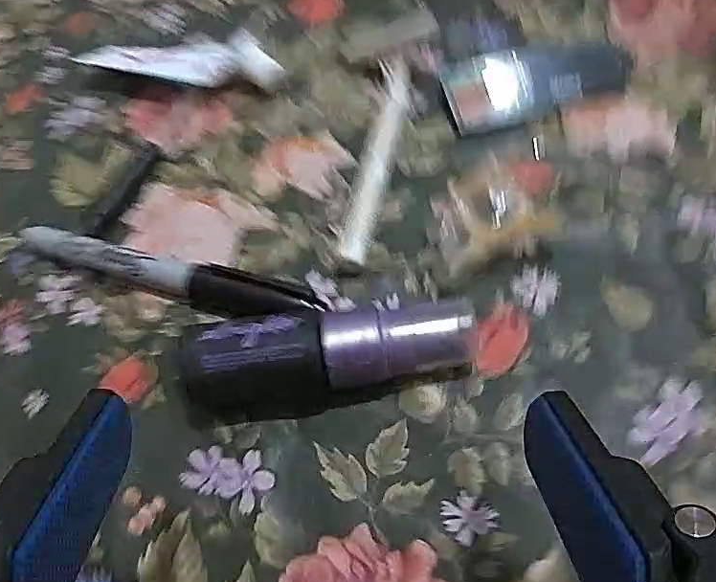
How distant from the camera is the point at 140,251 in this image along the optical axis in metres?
0.21

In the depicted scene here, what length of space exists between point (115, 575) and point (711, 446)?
0.19 meters

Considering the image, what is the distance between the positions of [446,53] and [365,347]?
0.14 metres

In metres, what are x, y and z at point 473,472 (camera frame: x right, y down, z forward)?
(0.034, 0.053, 0.163)

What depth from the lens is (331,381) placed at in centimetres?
16.5

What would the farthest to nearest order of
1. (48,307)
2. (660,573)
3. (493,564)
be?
(48,307) > (493,564) > (660,573)

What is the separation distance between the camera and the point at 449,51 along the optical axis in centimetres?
23.4

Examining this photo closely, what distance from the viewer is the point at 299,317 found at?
0.551 ft

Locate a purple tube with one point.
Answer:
(329, 347)

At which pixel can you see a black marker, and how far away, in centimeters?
(168, 275), 19.8 centimeters

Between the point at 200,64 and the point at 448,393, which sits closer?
the point at 448,393

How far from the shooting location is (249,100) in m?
0.24

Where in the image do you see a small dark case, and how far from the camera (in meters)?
[531,80], 0.212 meters

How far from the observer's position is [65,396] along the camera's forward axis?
19.1 cm

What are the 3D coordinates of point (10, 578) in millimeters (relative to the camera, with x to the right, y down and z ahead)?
(-46, 40, 63)

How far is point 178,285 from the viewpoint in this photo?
0.20 metres

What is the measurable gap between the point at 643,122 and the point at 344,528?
18.1 cm

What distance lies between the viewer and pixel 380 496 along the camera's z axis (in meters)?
0.16

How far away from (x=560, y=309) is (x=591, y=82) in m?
0.10

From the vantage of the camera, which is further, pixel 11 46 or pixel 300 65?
pixel 11 46
